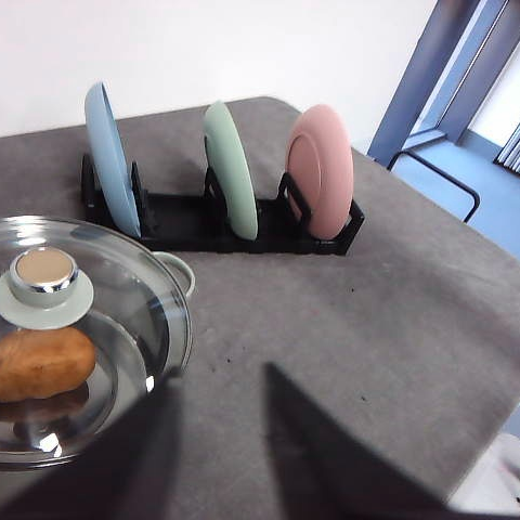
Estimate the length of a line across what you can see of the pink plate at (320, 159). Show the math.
Physical span ≈ 19.3 cm
Opposite edges: (319, 105), (319, 238)
Apparent span = 238 − 105 = 133 px
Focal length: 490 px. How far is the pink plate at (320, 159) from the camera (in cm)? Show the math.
Distance = focal length × physical span / apparent span = 490 × 19.3 / 133 = 71.1 cm
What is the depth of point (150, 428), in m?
0.102
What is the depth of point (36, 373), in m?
0.411
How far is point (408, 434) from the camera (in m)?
0.569
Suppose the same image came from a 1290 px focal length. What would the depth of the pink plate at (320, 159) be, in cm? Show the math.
Distance = focal length × physical span / apparent span = 1290 × 19.3 / 133 = 187.2 cm
